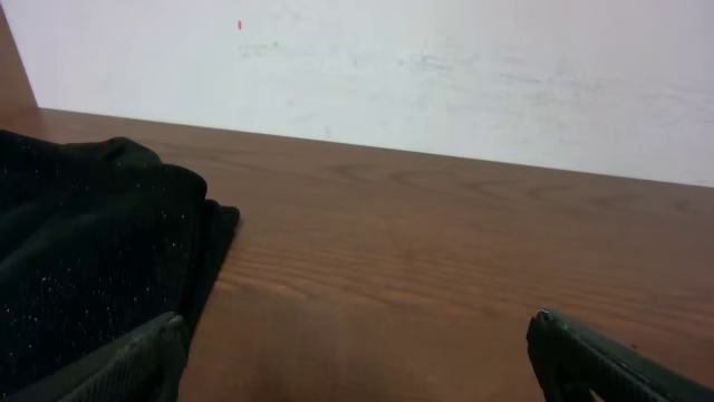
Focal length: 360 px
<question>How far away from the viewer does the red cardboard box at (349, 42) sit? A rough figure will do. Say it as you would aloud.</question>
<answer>not in frame</answer>
<question>Which has the lower depth value, the pale wall at (446, 67) or the spot at (68, 164)?</question>
<answer>the spot at (68, 164)</answer>
